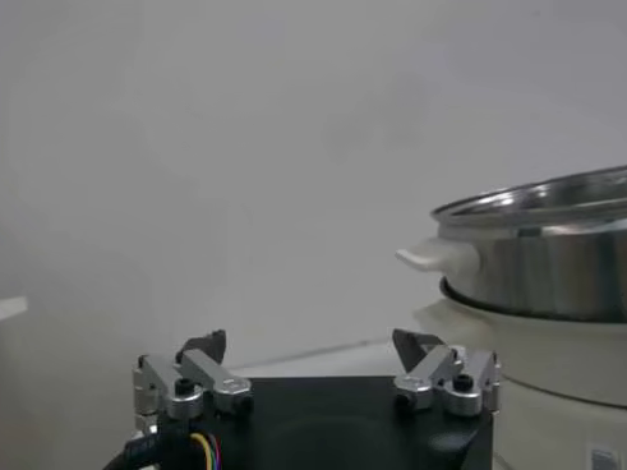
Depth-wise, of point 196,124 and point 460,226, the nearer is point 460,226.
The distance from the camera to point 79,376 is 69.7cm.
Measured from the camera, point 87,339 is 68.8cm away.
The image puts point 188,222 at a depth of 67.1cm.
The estimated depth of point 116,360 from the camera is 69.6cm.
